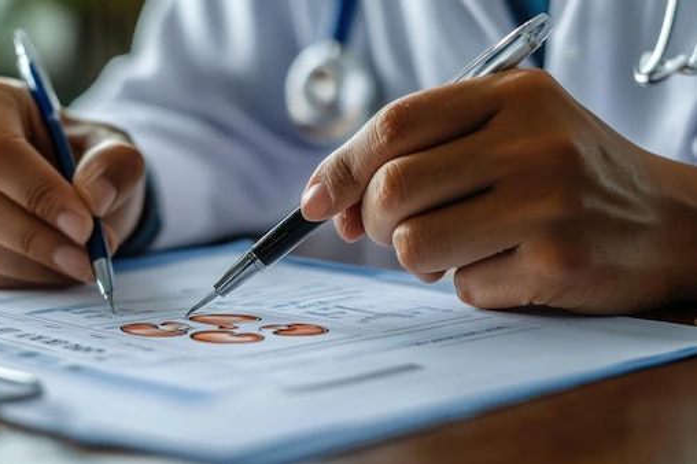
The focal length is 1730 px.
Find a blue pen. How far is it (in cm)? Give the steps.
Location: (61, 150)
Edge pixels: (19, 32), (113, 309)
Size in the image = √((113 − 19)² + (309 − 32)²) = 293 px
True size ≈ 11.4 cm
Depth = focal length × true size ÷ size in the image = 1730 × 11.4 ÷ 293 = 67.3 cm
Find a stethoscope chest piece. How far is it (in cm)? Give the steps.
Location: (328, 92)
Edge pixels: (323, 41), (334, 140)
Size in the image = √((334 − 323)² + (140 − 41)²) = 100 px
True size ≈ 4.8 cm
Depth = focal length × true size ÷ size in the image = 1730 × 4.8 ÷ 100 = 83.0 cm
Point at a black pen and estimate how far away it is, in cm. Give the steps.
Location: (303, 228)
Edge pixels: (185, 316), (548, 17)
Size in the image = √((548 − 185)² + (316 − 17)²) = 470 px
True size ≈ 15.7 cm
Depth = focal length × true size ÷ size in the image = 1730 × 15.7 ÷ 470 = 57.8 cm
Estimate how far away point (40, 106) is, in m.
0.68
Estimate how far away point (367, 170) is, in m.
0.56
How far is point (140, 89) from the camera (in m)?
0.90
